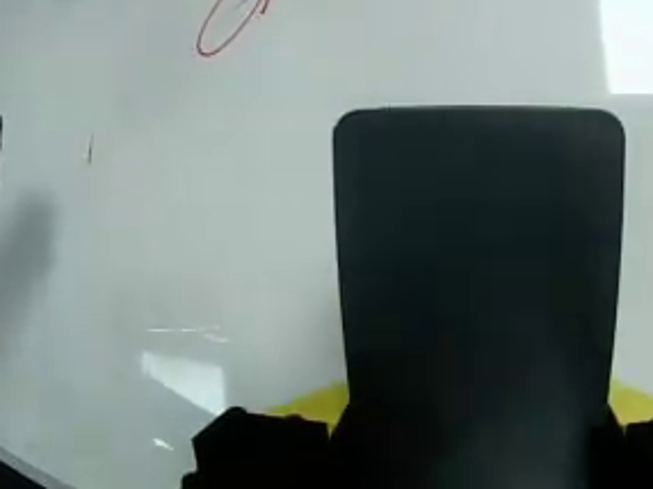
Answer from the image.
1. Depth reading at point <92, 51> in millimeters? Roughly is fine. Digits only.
268
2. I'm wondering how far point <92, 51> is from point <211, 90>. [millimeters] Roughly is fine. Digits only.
110
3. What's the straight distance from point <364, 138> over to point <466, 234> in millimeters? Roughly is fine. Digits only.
24
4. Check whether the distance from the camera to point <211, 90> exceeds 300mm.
No
